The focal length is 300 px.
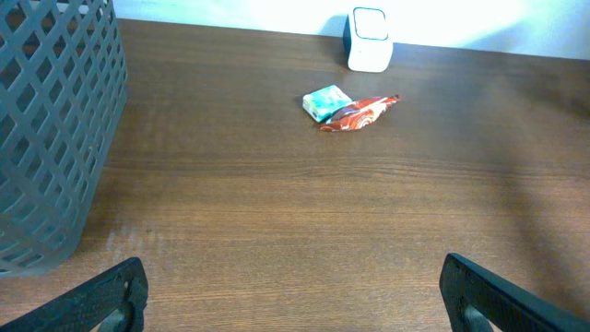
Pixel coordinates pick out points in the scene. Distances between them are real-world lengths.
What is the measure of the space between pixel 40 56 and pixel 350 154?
0.40 m

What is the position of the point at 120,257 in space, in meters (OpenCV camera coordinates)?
(-0.207, 0.107, 0.349)

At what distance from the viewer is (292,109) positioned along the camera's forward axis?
0.55 metres

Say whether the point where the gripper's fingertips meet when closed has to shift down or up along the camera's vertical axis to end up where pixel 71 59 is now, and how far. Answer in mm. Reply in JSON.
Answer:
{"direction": "up", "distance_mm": 140}

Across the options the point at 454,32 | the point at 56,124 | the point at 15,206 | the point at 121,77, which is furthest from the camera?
the point at 454,32

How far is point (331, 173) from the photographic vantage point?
470 millimetres

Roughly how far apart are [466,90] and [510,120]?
4.30 inches

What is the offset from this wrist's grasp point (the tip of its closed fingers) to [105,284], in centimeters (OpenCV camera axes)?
(-5.0, -0.2, -1.7)

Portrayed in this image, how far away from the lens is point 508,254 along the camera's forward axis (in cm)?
42.5

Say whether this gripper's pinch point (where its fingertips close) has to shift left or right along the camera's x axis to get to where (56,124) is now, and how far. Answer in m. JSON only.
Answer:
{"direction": "left", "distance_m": 0.220}

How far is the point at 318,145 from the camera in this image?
0.50 metres

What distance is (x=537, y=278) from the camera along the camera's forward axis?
409mm

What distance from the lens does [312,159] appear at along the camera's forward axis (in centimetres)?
48.2

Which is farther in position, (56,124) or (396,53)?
(396,53)

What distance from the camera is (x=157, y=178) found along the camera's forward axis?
421mm

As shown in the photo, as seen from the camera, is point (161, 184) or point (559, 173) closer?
point (161, 184)

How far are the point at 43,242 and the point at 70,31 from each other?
0.691ft

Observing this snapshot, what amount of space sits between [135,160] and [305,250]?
0.906 feet

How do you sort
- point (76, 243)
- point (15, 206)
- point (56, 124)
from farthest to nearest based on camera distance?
point (76, 243)
point (56, 124)
point (15, 206)

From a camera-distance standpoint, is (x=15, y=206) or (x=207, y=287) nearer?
(x=15, y=206)

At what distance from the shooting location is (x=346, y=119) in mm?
512

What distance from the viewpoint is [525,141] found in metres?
0.58

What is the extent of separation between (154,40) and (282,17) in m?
0.28

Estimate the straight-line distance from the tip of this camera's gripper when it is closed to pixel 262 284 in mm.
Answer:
283

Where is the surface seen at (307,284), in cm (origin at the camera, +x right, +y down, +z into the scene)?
(1.4, 14.3, 36.2)

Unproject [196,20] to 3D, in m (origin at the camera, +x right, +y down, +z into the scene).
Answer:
(-0.226, -0.332, 0.677)

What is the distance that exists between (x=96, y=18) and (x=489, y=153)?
0.64m
